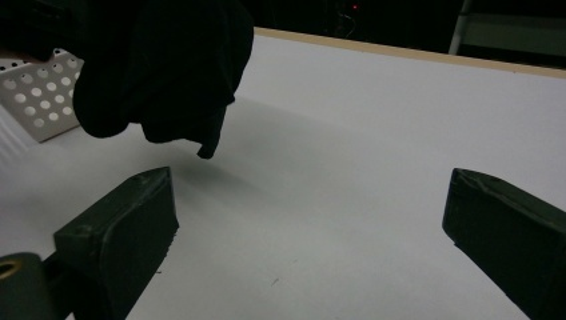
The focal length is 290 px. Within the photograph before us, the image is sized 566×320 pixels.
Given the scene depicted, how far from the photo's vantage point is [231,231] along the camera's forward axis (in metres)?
0.21

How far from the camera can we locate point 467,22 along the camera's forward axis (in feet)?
4.17

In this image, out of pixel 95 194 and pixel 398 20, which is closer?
pixel 95 194

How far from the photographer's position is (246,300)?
0.571 ft

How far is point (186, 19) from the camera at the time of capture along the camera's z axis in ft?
0.52

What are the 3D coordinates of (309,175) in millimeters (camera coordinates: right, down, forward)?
(23, 14, 255)

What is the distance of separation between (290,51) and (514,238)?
0.48 meters

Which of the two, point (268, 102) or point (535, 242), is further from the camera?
point (268, 102)

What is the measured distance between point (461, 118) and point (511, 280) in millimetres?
278

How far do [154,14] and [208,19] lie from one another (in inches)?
1.20

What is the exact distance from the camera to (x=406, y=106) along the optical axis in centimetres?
33.2

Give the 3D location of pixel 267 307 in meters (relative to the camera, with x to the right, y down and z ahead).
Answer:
(-0.009, 0.087, 0.170)

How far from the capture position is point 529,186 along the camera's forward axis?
0.23 m

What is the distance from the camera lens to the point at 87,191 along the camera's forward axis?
26.2 centimetres

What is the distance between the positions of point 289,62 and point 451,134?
273mm

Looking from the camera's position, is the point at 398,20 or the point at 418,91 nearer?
the point at 418,91

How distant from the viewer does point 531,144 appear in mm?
261

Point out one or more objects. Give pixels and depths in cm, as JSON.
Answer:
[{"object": "cloth", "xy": [160, 74], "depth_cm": 16.3}, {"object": "white tabletop", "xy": [373, 154], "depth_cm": 27.0}]
